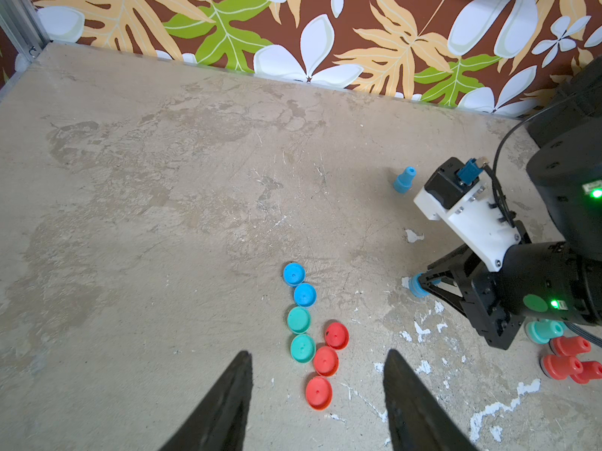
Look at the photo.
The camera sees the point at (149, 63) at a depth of 45.5 cm.
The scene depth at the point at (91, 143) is 35.4 cm.
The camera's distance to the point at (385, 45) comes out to 49.5 cm.
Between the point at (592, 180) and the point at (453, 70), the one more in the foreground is the point at (592, 180).
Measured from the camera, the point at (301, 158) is 40.7 cm away.
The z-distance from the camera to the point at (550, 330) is 29.4 cm.
